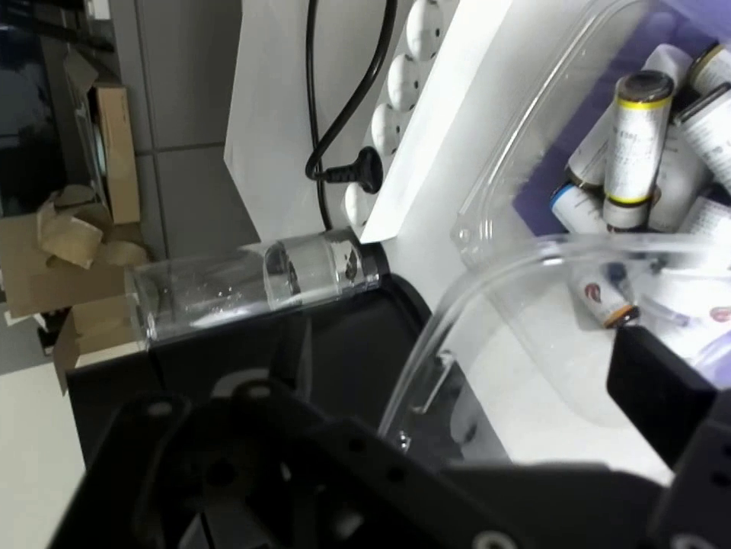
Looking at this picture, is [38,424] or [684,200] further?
[38,424]

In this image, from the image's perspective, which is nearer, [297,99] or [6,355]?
[297,99]

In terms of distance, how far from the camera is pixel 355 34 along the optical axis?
53.3cm

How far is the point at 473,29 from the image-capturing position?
37.1 cm

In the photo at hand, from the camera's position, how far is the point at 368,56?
1.714 feet

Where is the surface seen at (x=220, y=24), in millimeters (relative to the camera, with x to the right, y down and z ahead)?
(-342, -590, 1315)

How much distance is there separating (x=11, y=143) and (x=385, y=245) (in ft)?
5.655

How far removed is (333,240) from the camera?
554 mm

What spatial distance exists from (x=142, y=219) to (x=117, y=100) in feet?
1.021

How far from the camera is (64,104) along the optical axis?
1773 millimetres

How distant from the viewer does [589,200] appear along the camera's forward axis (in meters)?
0.315

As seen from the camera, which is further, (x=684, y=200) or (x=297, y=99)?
(x=297, y=99)

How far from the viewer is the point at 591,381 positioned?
355mm

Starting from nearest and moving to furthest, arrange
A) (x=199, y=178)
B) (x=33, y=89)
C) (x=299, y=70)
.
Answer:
(x=299, y=70) → (x=199, y=178) → (x=33, y=89)

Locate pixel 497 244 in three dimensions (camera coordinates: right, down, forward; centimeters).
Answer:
(9.8, -2.2, 41.6)

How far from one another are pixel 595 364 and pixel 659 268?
97 millimetres

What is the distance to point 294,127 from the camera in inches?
27.18

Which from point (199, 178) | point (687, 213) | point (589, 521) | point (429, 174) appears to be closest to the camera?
point (589, 521)

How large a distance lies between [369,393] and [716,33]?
0.337m

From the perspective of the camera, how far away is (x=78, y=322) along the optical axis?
138.2 centimetres

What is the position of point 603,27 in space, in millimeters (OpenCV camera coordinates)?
(133, -138, 314)

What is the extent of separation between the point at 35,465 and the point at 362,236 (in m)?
1.248

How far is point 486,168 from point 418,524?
0.364 metres
